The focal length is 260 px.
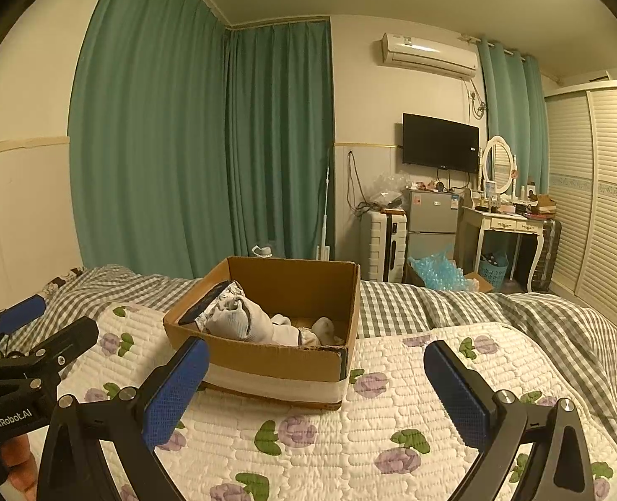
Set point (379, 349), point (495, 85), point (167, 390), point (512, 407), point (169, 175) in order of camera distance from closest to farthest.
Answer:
point (512, 407)
point (167, 390)
point (379, 349)
point (169, 175)
point (495, 85)

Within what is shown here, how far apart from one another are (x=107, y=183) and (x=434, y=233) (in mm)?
1974

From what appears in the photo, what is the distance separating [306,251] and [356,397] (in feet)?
6.532

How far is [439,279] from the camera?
1.419 meters

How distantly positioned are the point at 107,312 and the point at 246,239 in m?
1.864

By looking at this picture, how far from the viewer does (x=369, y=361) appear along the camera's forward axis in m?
0.331

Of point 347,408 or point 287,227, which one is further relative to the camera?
point 287,227

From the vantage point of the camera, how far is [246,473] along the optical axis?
18.8 centimetres

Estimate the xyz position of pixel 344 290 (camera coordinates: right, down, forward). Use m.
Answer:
(0.055, 0.061, 0.389)

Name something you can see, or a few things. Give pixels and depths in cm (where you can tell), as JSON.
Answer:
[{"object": "wardrobe", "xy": [602, 192]}, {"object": "dressing table", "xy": [506, 226], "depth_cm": 155.6}, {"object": "grey checked blanket", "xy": [527, 318], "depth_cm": 32.6}, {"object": "white floral quilt", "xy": [317, 444], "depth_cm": 22.0}, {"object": "small fridge", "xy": [431, 226], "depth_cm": 171.2}, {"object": "open cardboard box", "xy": [272, 358], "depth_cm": 23.1}]

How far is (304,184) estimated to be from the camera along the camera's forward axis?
211.2 cm

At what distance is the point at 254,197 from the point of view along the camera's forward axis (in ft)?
6.943

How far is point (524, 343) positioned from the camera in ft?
0.930

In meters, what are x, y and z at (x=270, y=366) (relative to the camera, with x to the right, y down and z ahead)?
(-0.038, 0.114, 0.236)

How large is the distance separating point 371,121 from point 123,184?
71.09 inches

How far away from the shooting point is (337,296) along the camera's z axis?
1.297 ft

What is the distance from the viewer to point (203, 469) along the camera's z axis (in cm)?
18.6

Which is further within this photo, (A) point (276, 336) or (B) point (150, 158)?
(B) point (150, 158)
